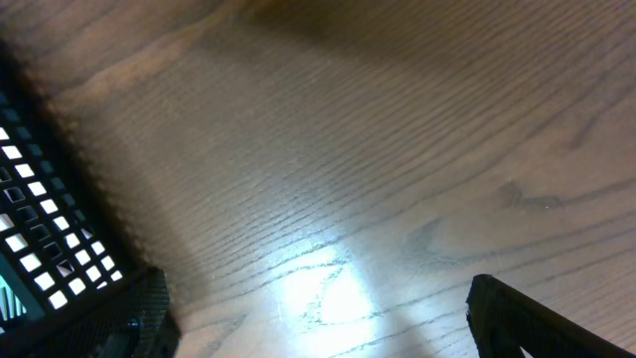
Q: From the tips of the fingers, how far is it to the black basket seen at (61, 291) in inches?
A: roughly 6.2 inches
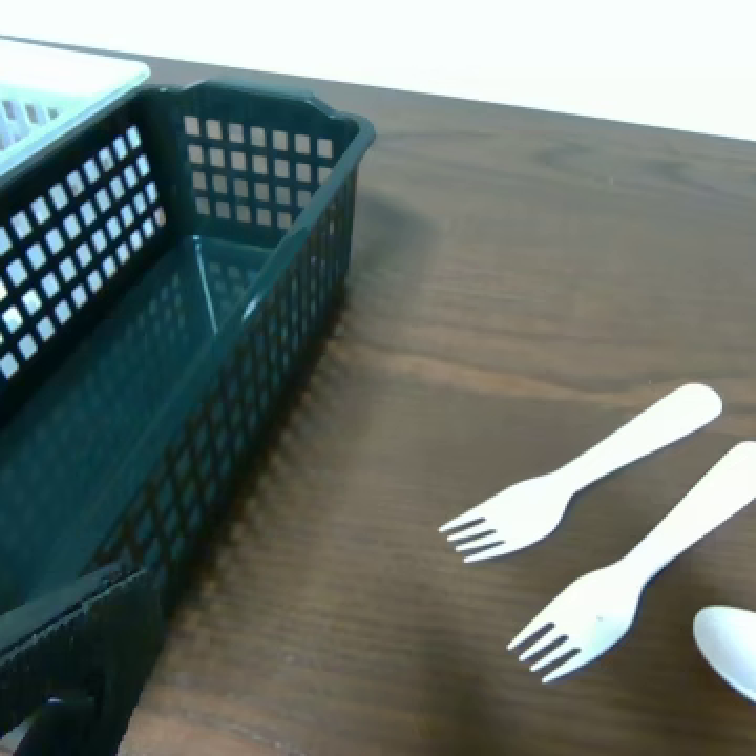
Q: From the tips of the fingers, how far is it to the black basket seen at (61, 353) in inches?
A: roughly 11.2 inches
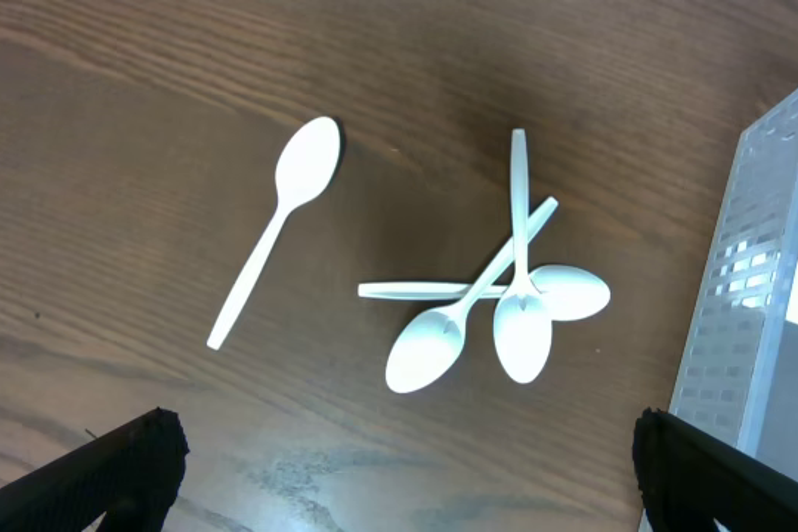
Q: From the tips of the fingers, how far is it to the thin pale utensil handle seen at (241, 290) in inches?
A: roughly 9.7 inches
